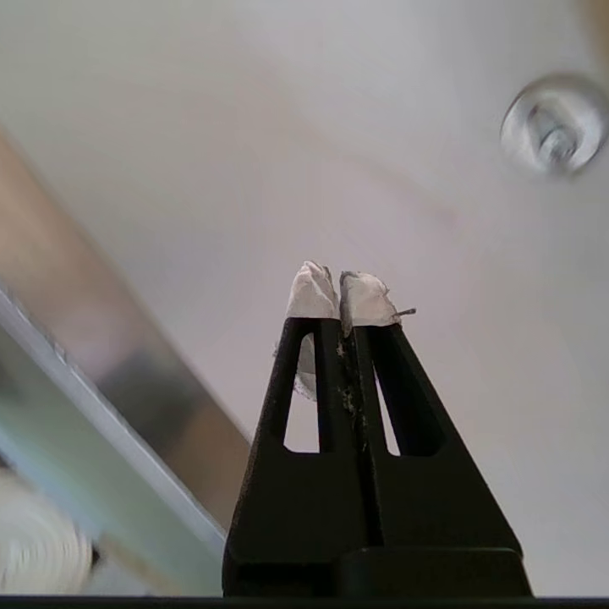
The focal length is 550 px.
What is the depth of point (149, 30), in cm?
36.3
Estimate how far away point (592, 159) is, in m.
0.314
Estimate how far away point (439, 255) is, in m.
0.376
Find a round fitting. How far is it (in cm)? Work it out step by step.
Pixel: (554, 127)
Opposite edges: (514, 99), (602, 147)
Apparent size = √((602 - 514)² + (147 - 99)²) = 100 px
True size ≈ 5.7 cm
Depth = focal length · true size / apparent size = 550 · 5.7 / 100 = 31.4 cm
